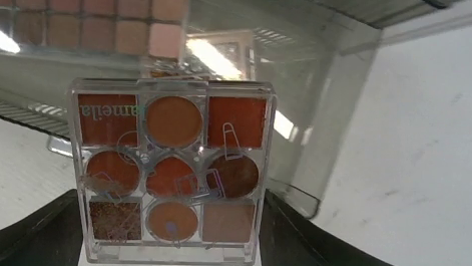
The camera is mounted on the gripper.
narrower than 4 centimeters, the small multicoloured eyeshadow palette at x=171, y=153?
nope
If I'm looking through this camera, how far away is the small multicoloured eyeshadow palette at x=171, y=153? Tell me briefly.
In camera coordinates, the small multicoloured eyeshadow palette at x=171, y=153 has a depth of 124 millimeters.
